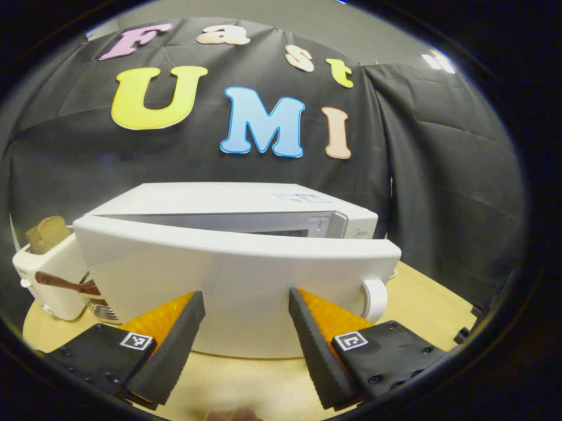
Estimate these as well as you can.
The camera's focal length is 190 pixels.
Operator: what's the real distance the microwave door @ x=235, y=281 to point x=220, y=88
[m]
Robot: Looks like 0.751 meters.
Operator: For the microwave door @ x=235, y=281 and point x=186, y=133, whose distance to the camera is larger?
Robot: Looks like point x=186, y=133.
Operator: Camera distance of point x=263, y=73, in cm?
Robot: The depth is 61.6 centimeters.
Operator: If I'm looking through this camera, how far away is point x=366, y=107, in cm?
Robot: 94.4 centimeters.
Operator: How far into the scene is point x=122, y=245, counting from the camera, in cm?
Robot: Maybe 11.6 centimeters.
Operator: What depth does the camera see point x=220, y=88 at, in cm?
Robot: That's 54.6 centimeters.
